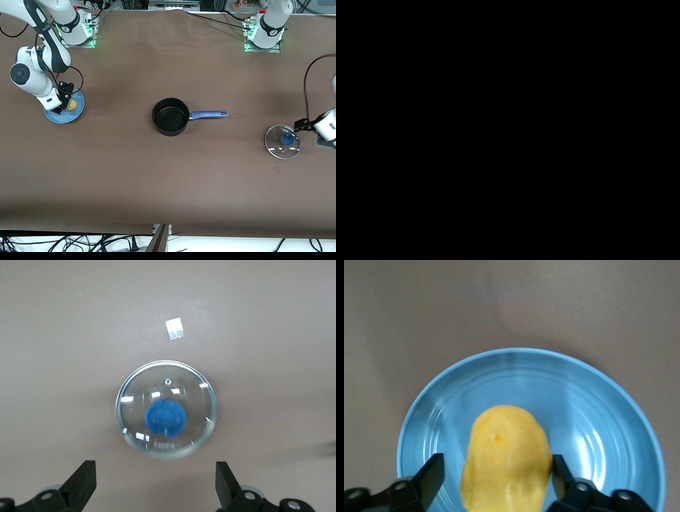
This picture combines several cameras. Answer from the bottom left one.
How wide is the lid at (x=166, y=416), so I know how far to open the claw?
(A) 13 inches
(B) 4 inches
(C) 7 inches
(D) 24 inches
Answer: (C) 7 inches
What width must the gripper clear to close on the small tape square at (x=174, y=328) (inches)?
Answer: 1 inch
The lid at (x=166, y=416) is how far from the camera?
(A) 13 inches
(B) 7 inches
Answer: (A) 13 inches
